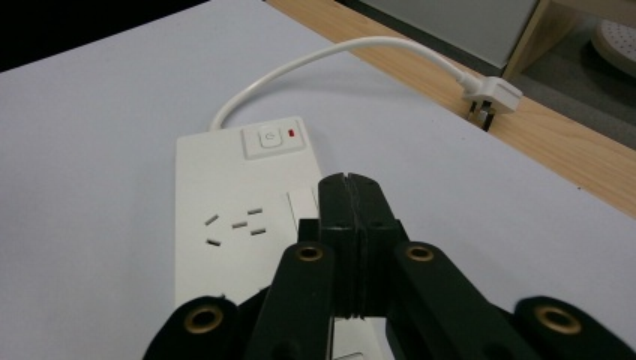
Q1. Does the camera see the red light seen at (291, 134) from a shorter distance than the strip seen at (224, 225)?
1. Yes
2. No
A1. 2

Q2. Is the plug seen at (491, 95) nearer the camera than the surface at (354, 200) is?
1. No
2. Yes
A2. 1

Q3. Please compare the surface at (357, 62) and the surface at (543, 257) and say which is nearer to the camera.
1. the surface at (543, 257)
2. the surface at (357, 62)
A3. 1

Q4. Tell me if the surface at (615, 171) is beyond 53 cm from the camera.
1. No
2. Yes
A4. 1

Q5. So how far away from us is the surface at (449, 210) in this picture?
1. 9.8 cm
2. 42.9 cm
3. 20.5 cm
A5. 3

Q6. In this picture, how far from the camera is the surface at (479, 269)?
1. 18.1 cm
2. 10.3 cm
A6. 1

